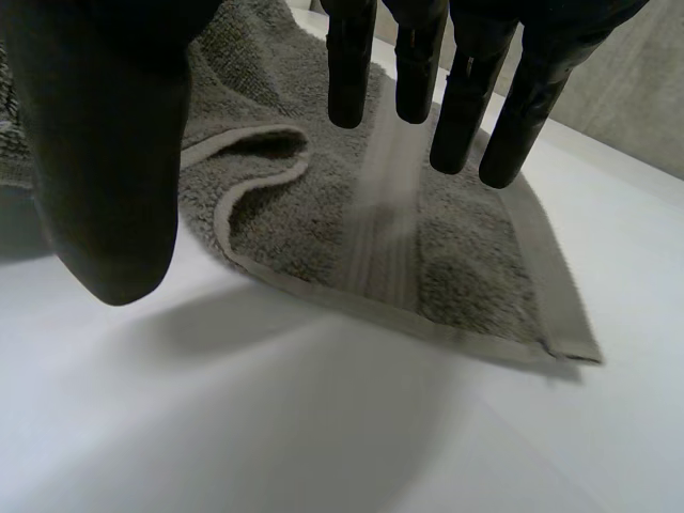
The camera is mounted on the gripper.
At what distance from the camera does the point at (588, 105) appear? 556 mm
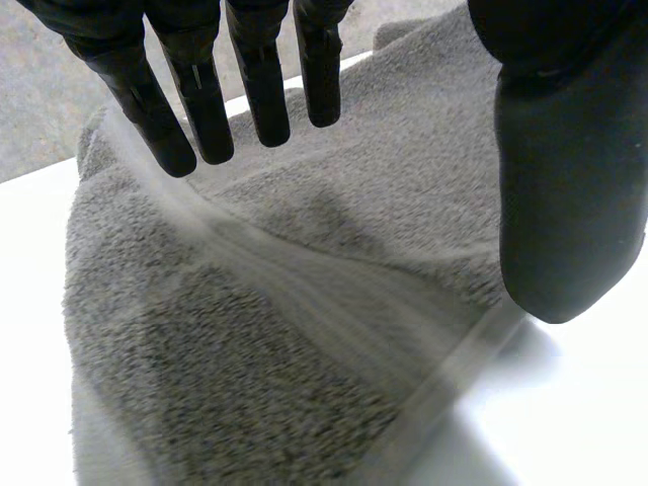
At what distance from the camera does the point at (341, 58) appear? 722 mm
